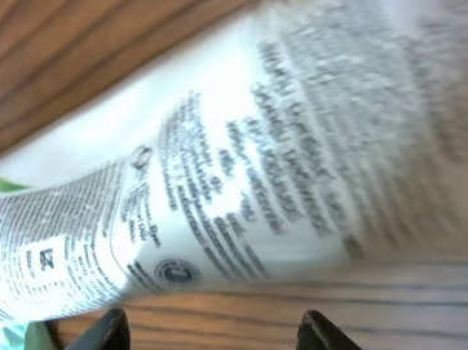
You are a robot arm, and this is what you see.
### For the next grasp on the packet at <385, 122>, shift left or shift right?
Right

